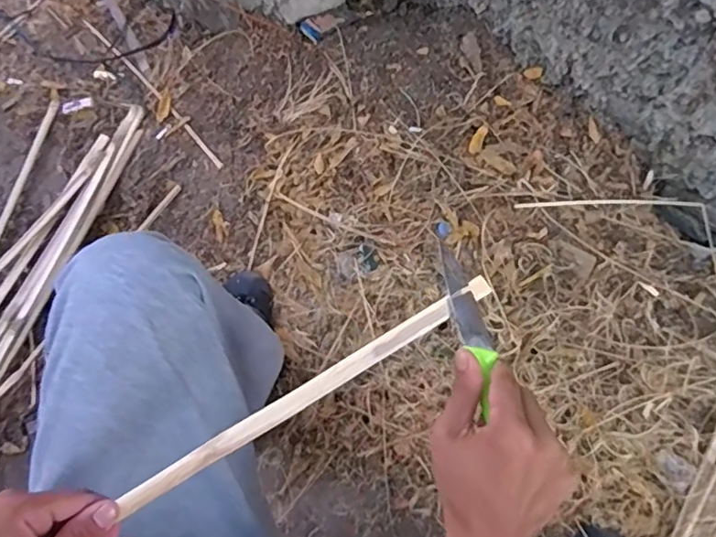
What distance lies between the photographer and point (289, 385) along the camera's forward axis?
873 millimetres

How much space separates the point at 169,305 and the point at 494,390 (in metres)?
0.257

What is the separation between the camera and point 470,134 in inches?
38.84

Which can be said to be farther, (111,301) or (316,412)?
(316,412)

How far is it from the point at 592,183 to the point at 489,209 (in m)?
0.187

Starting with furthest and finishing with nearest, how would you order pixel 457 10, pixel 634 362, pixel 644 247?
pixel 457 10
pixel 644 247
pixel 634 362

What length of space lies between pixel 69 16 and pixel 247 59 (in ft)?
1.448

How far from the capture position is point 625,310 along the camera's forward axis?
2.826 feet

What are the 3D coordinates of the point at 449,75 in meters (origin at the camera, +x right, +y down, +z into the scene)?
(0.161, -0.340, 1.001)

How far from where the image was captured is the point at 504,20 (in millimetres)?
980

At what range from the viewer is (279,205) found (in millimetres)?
979

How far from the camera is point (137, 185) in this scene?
3.378 feet

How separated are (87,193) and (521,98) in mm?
782

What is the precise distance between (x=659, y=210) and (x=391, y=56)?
55.9 centimetres

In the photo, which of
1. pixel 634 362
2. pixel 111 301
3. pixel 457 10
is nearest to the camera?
pixel 111 301

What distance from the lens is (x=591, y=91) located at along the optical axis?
95.2cm

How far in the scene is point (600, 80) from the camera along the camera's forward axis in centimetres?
92.7

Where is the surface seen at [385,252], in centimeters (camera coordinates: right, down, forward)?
(4.6, -2.7, 94.3)

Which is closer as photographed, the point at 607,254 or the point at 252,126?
the point at 607,254

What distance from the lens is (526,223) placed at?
93.7 cm

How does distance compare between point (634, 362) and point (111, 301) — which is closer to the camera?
point (111, 301)

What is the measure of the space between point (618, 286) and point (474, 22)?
0.522 meters

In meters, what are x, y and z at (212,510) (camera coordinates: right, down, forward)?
(-0.123, 0.205, 0.491)
